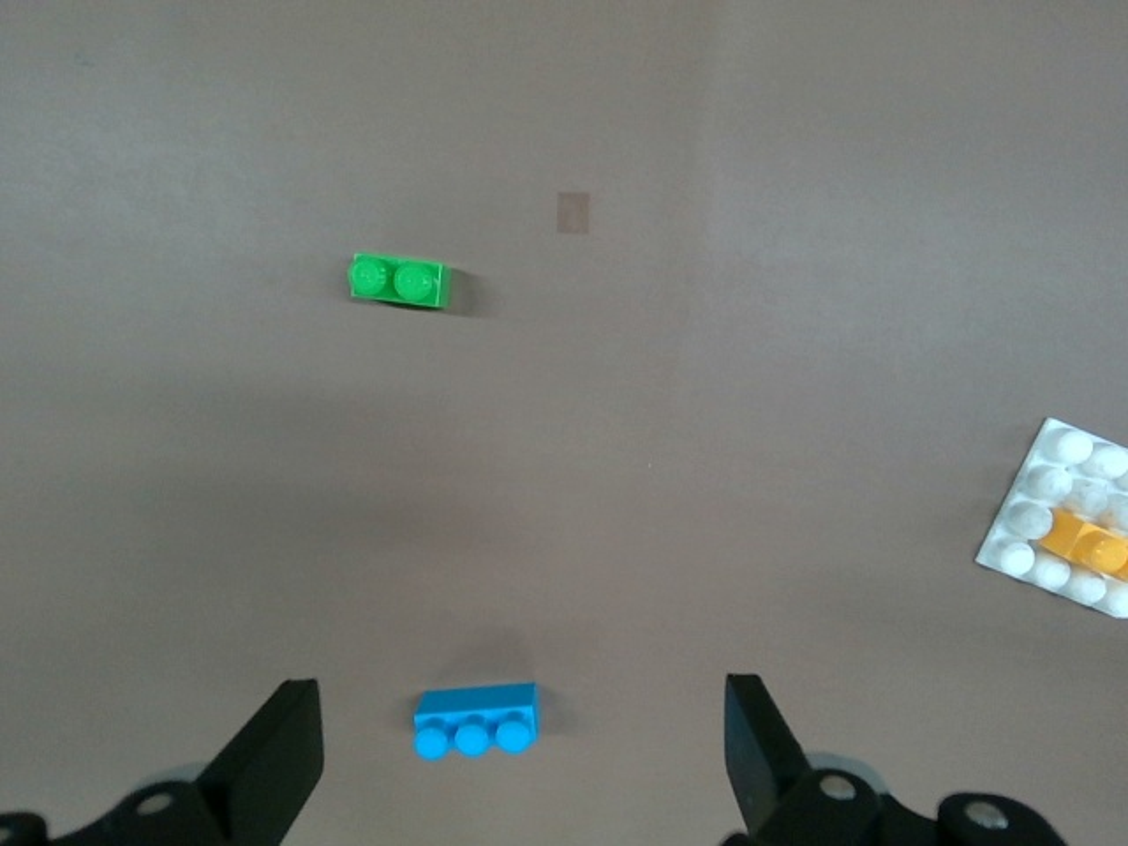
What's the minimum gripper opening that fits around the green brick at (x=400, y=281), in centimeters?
~3.0 cm
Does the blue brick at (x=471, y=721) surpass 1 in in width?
yes
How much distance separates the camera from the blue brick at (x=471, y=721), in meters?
~0.533 m
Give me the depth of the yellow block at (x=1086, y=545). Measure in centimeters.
~52.4 cm
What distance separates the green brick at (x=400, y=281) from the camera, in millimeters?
~474 mm
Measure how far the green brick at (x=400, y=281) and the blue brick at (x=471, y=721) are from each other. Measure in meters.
~0.340 m
